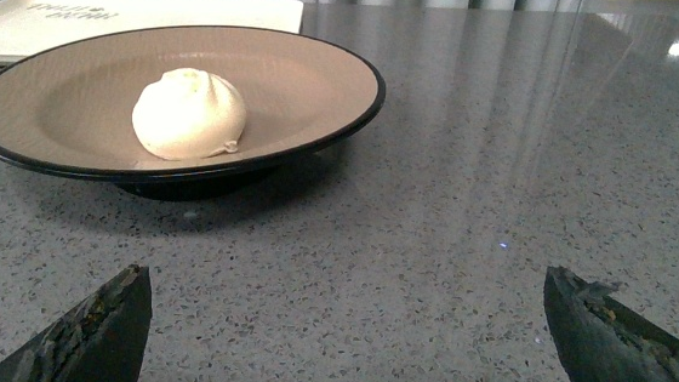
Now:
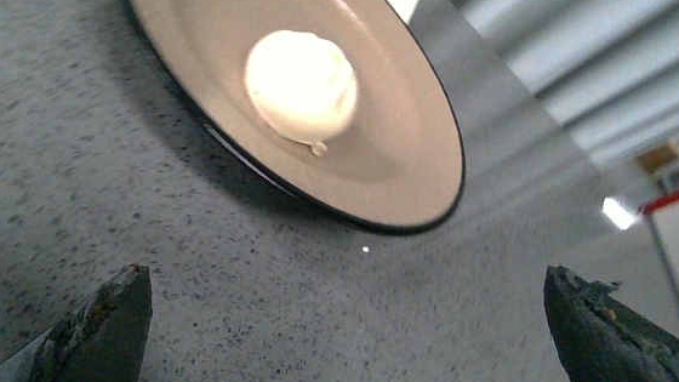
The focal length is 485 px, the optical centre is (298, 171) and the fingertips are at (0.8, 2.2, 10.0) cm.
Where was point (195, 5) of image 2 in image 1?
[79, 128]
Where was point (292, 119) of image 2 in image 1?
[190, 139]
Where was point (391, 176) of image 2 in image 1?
[310, 122]
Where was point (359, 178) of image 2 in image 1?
[284, 137]
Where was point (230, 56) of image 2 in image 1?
[128, 141]
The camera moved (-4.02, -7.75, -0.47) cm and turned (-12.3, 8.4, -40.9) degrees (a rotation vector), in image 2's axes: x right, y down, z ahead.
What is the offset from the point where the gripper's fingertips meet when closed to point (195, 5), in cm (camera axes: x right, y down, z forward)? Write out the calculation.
Match in image 1: (79, 128)
Lens distortion: small
With the camera's turn undone = (79, 128) rotated by (12.3, -8.4, 40.9) degrees = (108, -164)
Shift in y = -164 - 5 = -169 px
Pixels from centre = -164 - 171 = -335 px
Depth = (focal length · move down - pixels from centre · move ahead) / shift = (485 · (-7.75) - (-335) · (-0.47)) / (-169) = (-3758.75 - 157.45) / (-169) = -3916.2 / (-169) = 23.2 cm
Right of the camera = (x - centre x) · depth / focal length = (195 - 298) · 23.2 / 485 = -4.9 cm
Down from the camera = (y - centre y) · depth / focal length = (5 - 171) · 23.2 / 485 = -7.9 cm
From the fingertips = (right, down, depth) - fingertips = (-4.9, -7.9, 23.2) - (0.8, 2.2, 10.0) = (-5.7, -10.1, 13.2) cm
If I closed now, would that point be between the fingertips? no
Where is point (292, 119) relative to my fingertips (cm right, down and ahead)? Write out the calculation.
Match in image 1: (190, 139)
Lens distortion: small
With the camera's turn undone = (190, 139) rotated by (12.3, -8.4, 40.9) degrees = (201, -60)
Shift in y = -60 - 119 = -179 px
Pixels from centre = -60 - 171 = -231 px
Depth = (focal length · move down - pixels from centre · move ahead) / shift = (485 · (-7.75) - (-231) · (-0.47)) / (-179) = (-3758.75 - 108.57) / (-179) = -3867.32 / (-179) = 21.6 cm
Right of the camera = (x - centre x) · depth / focal length = (292 - 298) · 21.6 / 485 = -0.3 cm
Down from the camera = (y - centre y) · depth / focal length = (119 - 171) · 21.6 / 485 = -2.3 cm
From the fingertips = (right, down, depth) - fingertips = (-0.3, -2.3, 21.6) - (0.8, 2.2, 10.0) = (-1.1, -4.5, 11.6) cm
If I closed now, would that point be between the fingertips? no
